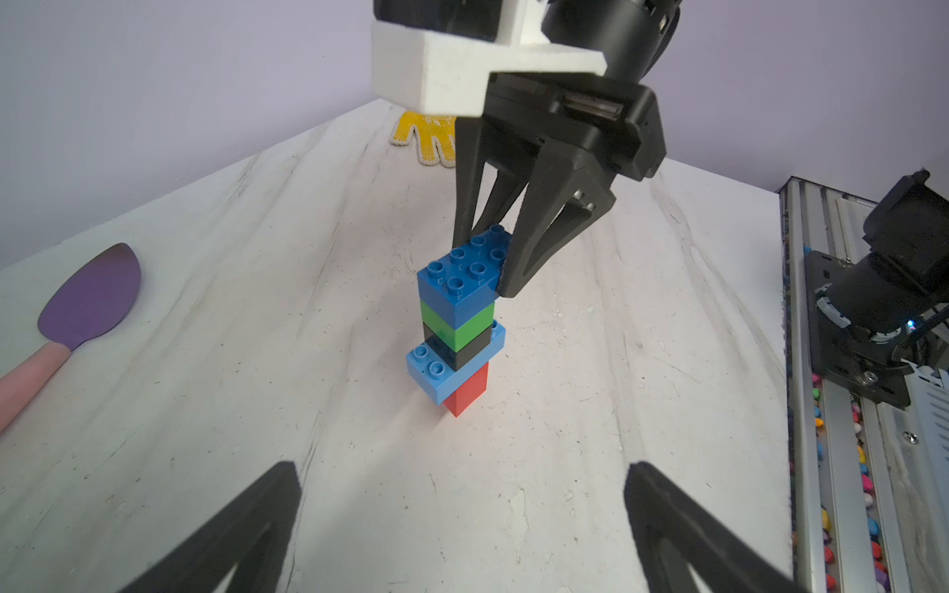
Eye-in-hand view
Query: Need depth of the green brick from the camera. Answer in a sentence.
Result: The camera sees the green brick at a depth of 190 mm.
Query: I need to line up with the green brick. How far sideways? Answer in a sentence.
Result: The side offset from the fingertips to the green brick works out to 5 mm to the left.
